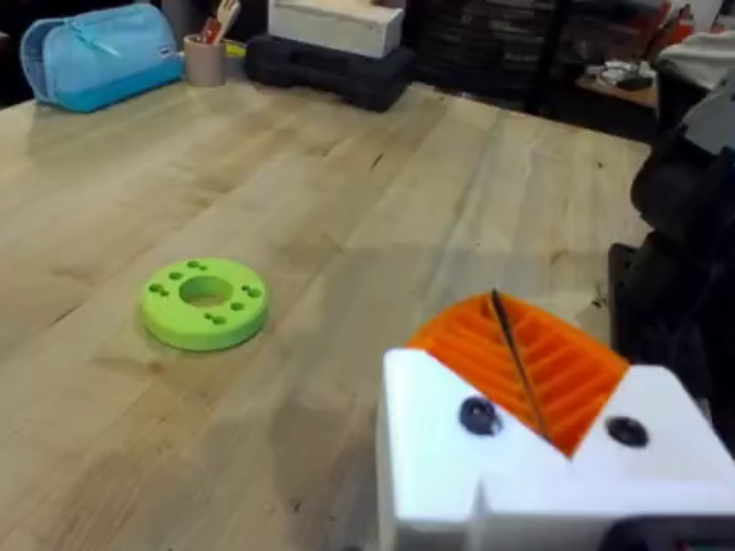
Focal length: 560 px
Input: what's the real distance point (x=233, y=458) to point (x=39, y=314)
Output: 184 millimetres.
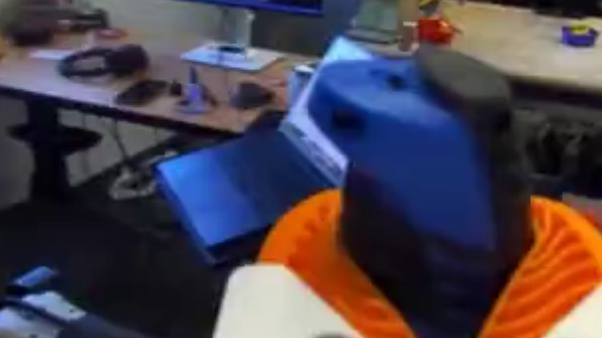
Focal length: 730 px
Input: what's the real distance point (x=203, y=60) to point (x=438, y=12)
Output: 975 millimetres.
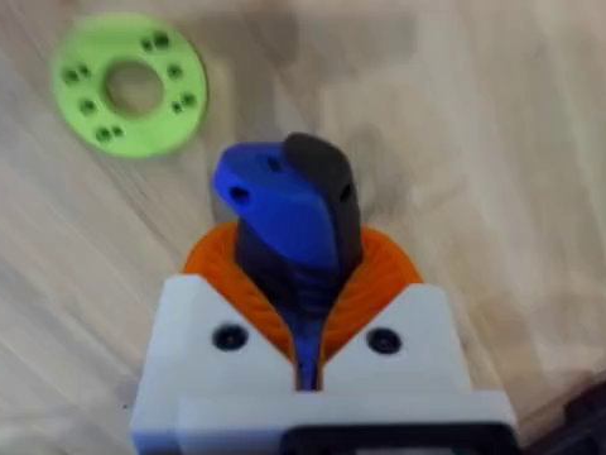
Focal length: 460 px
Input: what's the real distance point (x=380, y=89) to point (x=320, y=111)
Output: 46 millimetres.
